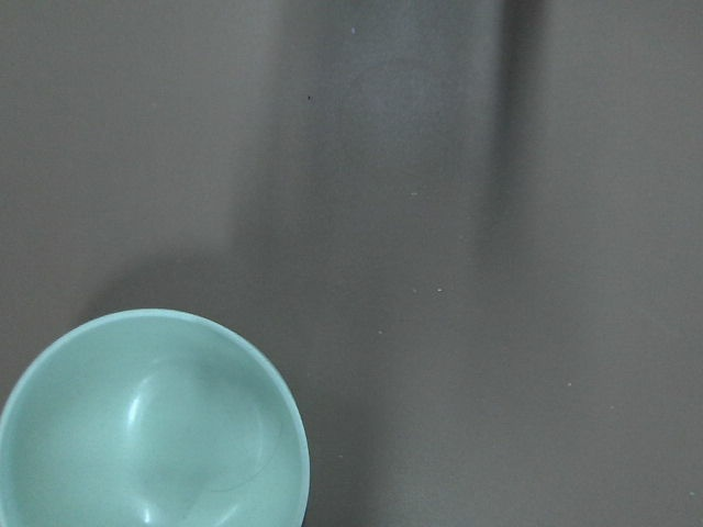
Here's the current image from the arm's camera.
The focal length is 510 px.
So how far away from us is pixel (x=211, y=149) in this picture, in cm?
27.9 cm
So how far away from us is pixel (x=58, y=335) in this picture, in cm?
27.6 cm
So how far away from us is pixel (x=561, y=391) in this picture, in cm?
26.6 cm
